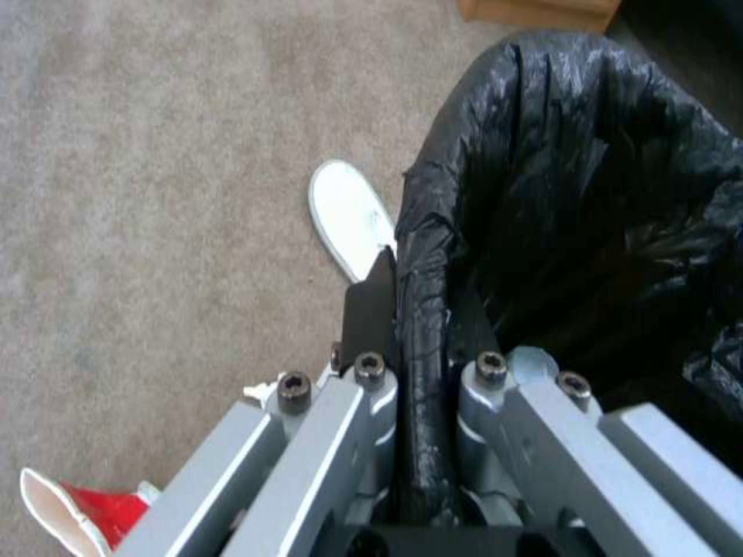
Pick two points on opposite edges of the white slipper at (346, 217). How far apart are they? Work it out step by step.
Real span ≈ 10.3 cm
Edge pixels: (320, 237), (377, 196)
Apparent span = √((377 - 320)² + (237 - 196)²) = 70 px
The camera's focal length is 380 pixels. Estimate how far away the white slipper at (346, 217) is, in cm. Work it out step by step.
Depth = focal length · real span / apparent span = 380 · 10.3 / 70 = 55.9 cm
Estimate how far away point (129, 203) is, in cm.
51.8
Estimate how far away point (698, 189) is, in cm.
14.6
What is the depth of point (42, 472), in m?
0.370
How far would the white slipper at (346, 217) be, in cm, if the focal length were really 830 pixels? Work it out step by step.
Depth = focal length · real span / apparent span = 830 · 10.3 / 70 = 122.1 cm
